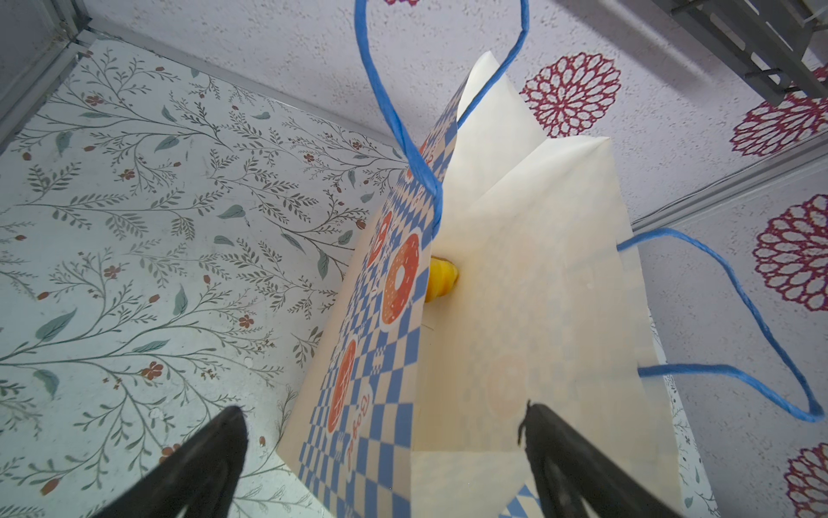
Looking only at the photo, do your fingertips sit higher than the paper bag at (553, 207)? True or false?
false
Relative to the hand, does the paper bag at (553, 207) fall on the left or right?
right
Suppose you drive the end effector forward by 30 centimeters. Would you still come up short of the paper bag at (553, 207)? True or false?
false
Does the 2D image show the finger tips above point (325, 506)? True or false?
true
